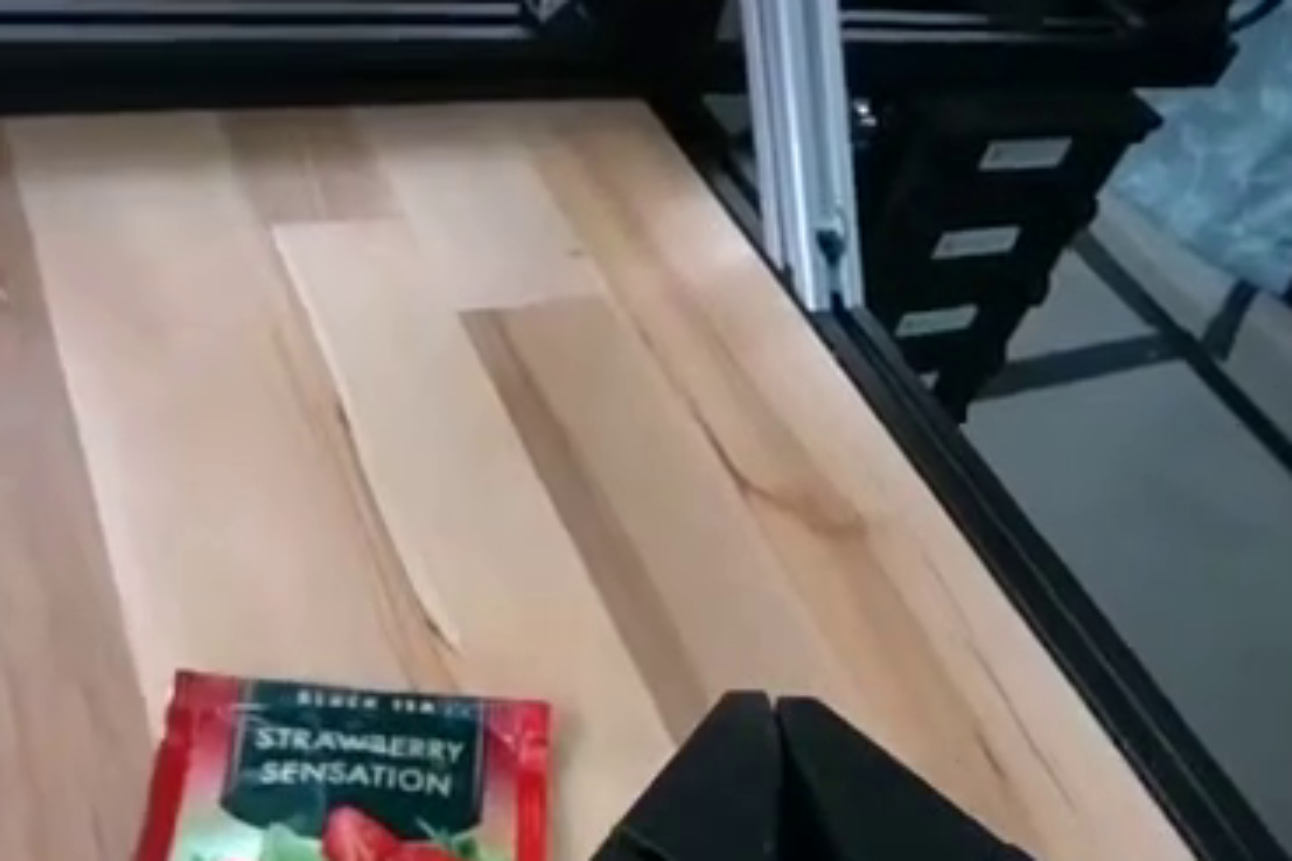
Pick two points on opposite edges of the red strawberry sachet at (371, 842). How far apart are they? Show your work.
Physical span ≈ 6.5 cm
Opposite edges: (147, 823), (544, 857)
Span in the image = √((544 − 147)² + (857 − 823)²) = 398 px
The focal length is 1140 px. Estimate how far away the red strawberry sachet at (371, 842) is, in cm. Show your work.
Distance from the camera = focal length × physical span / span in the image = 1140 × 6.5 / 398 = 18.6 cm
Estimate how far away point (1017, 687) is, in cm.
25.1
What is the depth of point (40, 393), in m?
0.23
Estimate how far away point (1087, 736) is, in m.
0.25
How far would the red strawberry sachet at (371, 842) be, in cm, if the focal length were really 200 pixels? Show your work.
Distance from the camera = focal length × physical span / span in the image = 200 × 6.5 / 398 = 3.3 cm
